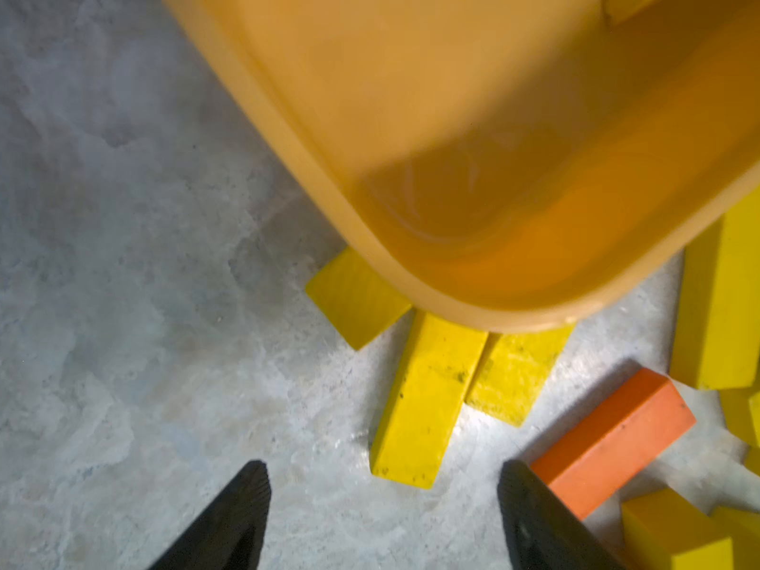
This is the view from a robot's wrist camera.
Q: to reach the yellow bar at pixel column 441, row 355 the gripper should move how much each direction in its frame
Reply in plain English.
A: For the tool tip to get to the yellow bar at pixel column 441, row 355, move it 2.4 cm to the right, 0.5 cm up and 4.5 cm forward.
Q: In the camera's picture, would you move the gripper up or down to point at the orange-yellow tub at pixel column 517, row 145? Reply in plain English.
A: To point straight at the orange-yellow tub, the robot's hand shifts in its camera picture up.
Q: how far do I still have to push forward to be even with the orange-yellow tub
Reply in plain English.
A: Along the gripper's pointing direction, the orange-yellow tub lies ahead of the fingertips by 8.2 cm.
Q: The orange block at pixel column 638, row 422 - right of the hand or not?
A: yes
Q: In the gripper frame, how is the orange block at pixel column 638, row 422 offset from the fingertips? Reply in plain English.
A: In the gripper frame, the offset from the fingertips to the orange block at pixel column 638, row 422 is 11.7 cm to the right, 3.0 cm down and 4.3 cm forward.
